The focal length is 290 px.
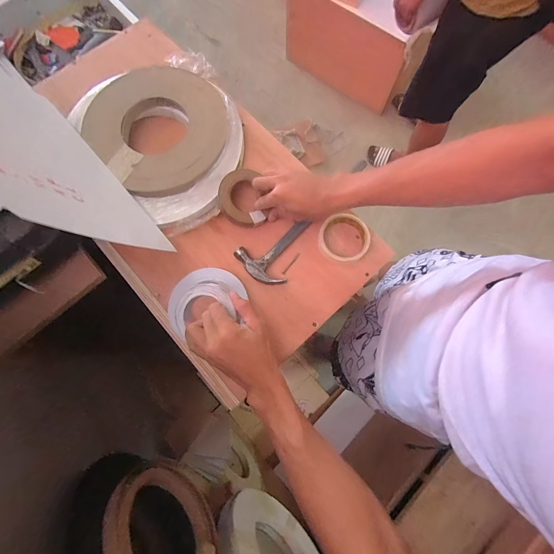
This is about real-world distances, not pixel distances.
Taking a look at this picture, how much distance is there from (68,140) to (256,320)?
0.464 metres

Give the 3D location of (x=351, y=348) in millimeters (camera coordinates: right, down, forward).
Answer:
(163, 157, 627)

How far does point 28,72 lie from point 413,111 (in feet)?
4.131

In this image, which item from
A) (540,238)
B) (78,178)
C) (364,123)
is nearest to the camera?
(78,178)

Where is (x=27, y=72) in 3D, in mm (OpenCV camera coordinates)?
(-686, -564, 786)

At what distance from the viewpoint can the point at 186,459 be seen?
2.216 feet

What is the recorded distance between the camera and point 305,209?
45.4 centimetres

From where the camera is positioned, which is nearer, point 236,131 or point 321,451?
point 321,451

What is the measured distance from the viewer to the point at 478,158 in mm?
328

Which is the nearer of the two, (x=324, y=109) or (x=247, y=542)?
(x=247, y=542)

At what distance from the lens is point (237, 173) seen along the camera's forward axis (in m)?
0.516

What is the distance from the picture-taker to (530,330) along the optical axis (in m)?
0.269

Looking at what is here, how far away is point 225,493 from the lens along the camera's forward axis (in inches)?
29.43

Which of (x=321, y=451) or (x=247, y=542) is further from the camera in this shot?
(x=247, y=542)

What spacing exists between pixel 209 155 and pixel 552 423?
553mm

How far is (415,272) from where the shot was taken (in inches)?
24.03

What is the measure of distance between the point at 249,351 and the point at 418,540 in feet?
2.197

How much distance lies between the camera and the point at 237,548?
50.6 centimetres

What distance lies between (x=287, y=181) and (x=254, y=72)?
1773 mm

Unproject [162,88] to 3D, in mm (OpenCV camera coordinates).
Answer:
(-220, -363, 551)

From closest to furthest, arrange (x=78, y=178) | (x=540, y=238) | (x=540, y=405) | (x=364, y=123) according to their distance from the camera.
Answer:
1. (x=540, y=405)
2. (x=78, y=178)
3. (x=540, y=238)
4. (x=364, y=123)

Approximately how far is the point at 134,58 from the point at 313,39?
1228mm

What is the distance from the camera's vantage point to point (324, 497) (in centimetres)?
30.8
